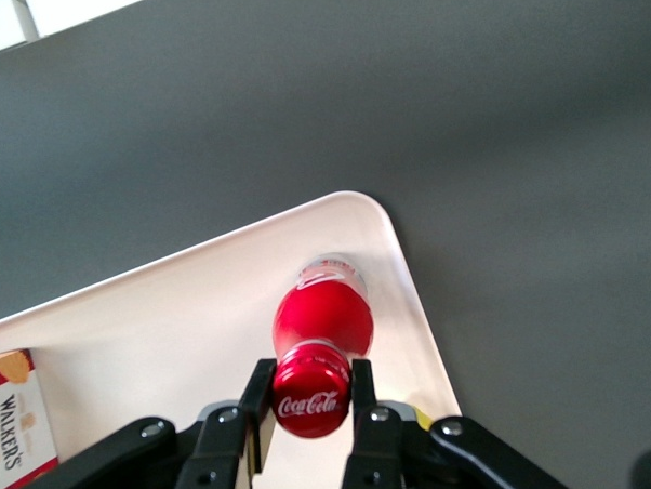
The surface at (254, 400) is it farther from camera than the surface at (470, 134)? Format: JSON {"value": false}
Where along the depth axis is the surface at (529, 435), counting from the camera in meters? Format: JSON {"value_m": 0.308}
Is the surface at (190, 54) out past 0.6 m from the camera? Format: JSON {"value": false}
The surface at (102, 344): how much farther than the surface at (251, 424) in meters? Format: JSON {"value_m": 0.207}
